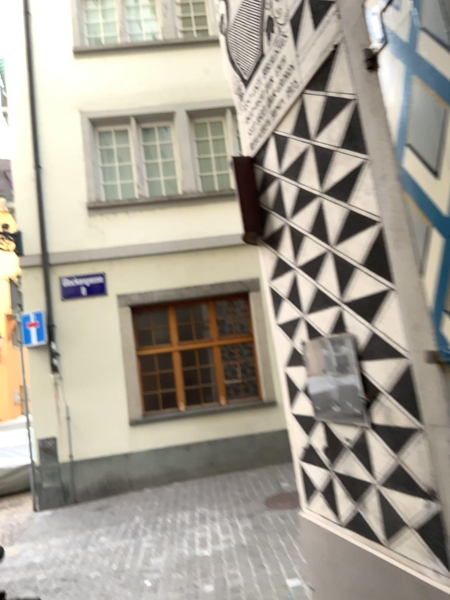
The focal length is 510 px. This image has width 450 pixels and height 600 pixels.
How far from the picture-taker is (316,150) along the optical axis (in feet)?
7.89

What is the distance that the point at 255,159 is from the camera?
311 cm

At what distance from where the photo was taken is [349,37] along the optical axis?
206cm

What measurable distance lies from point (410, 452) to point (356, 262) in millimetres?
790

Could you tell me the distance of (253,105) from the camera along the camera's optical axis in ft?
10.0

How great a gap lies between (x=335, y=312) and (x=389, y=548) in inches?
40.6

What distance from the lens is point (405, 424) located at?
194cm

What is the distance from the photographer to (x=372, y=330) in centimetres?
210

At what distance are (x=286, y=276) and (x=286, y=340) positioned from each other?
0.39 meters

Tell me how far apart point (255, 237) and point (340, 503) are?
1.57m

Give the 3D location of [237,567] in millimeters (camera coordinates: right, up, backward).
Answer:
(89, -2209, -4164)

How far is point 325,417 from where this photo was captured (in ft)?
8.41

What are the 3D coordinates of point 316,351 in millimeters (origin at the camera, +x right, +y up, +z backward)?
(463, -272, -2590)

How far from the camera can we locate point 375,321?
81.7 inches

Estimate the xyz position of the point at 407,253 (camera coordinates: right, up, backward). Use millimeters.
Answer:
(660, 164, -1839)

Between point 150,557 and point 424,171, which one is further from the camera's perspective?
point 150,557

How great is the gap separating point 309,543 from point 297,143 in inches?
85.8

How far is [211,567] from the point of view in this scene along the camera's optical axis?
4250 mm

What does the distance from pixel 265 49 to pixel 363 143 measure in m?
1.17
